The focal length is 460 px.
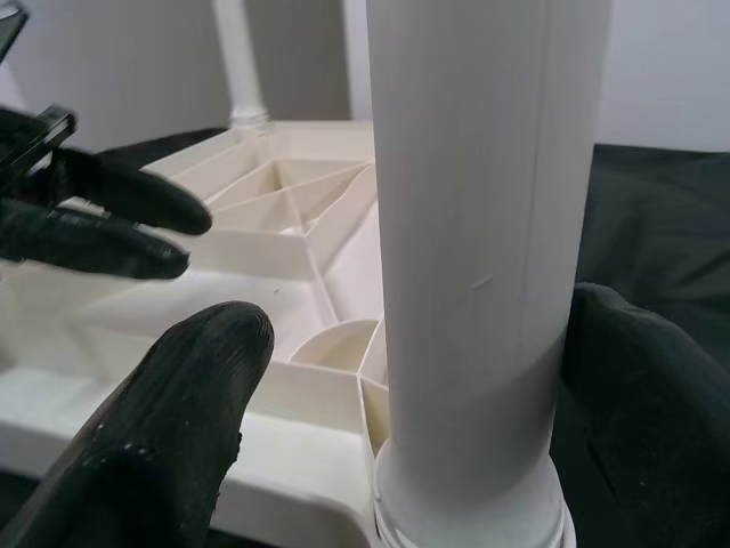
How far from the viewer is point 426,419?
0.087m

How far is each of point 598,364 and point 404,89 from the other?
55 mm

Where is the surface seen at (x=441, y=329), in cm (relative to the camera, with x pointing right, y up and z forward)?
(1.3, -1.1, 7.7)

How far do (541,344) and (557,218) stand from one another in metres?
0.023

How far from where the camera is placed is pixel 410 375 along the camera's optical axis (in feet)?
0.282

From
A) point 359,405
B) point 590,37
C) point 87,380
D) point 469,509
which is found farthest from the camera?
point 87,380

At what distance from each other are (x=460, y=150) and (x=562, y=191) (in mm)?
17

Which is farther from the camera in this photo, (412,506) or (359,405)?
(359,405)

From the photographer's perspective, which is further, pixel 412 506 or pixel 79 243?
pixel 79 243

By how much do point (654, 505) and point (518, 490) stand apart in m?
0.029

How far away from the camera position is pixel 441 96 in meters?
0.064

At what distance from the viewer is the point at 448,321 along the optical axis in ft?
0.250

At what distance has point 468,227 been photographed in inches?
2.74

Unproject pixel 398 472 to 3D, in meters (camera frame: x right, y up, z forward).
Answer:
(0.007, -0.044, 0.099)

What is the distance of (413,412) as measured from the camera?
0.090 meters

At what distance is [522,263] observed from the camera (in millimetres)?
71

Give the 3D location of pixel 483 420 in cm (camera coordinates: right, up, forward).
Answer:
(2.1, -2.8, 8.2)

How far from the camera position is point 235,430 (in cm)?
7.8

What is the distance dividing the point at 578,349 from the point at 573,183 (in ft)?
0.100

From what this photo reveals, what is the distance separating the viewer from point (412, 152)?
69 mm

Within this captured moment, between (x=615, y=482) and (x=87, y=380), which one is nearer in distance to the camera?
(x=615, y=482)

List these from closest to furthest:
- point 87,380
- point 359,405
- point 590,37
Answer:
point 590,37 → point 359,405 → point 87,380

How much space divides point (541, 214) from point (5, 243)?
0.646ft
